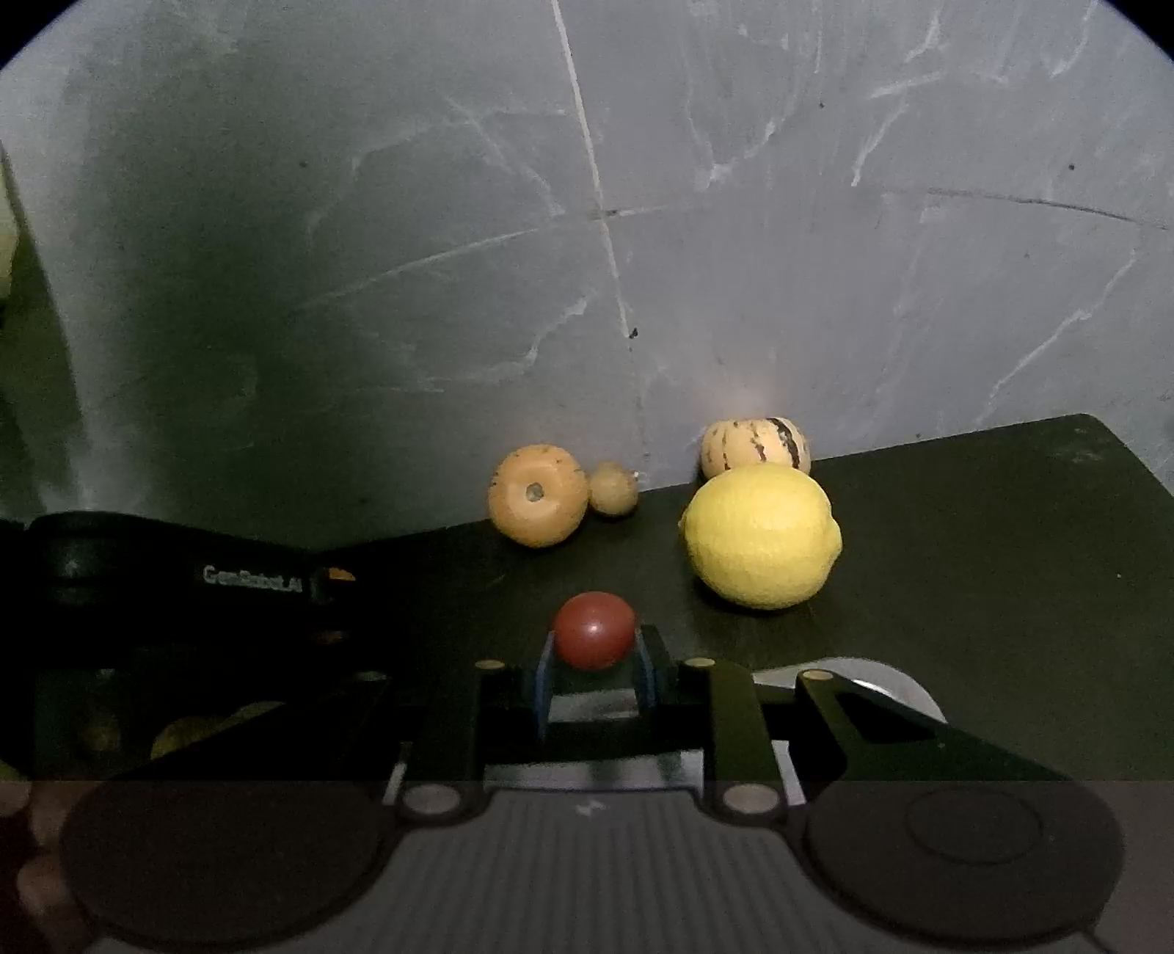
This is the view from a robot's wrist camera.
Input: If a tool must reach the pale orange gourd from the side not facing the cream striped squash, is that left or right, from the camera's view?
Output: left
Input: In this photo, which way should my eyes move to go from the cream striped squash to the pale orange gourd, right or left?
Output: left
